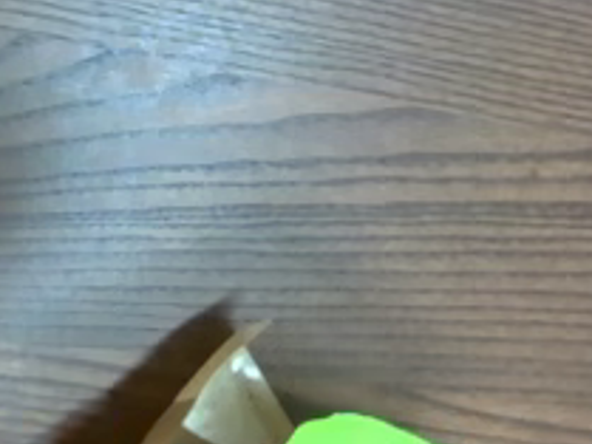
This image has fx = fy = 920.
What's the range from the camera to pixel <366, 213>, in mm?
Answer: About 400mm
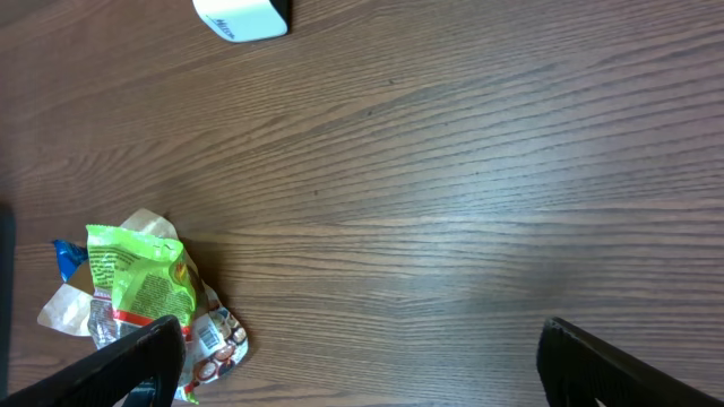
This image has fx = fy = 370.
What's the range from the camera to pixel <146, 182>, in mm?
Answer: About 472mm
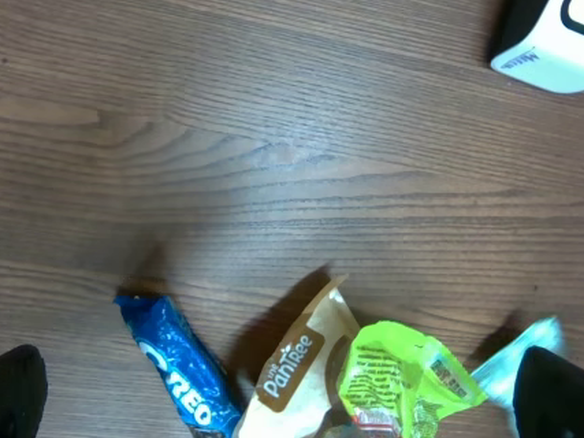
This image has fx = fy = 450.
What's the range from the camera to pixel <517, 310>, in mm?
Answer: About 429mm
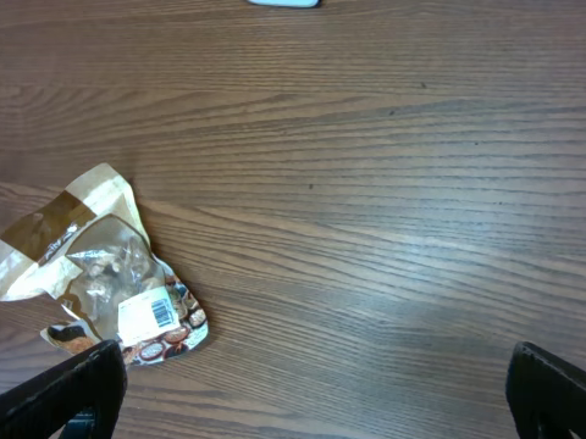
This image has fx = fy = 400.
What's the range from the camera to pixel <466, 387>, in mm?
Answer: About 293mm
